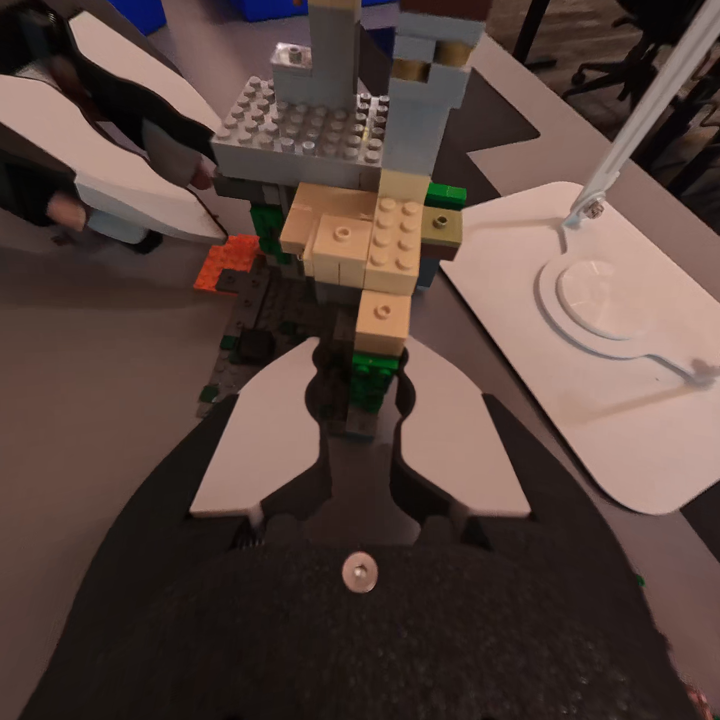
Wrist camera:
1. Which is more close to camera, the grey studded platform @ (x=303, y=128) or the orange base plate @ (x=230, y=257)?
the grey studded platform
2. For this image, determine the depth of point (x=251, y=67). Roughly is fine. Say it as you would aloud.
thirty-two centimetres
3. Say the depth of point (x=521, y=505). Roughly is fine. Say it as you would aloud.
six centimetres
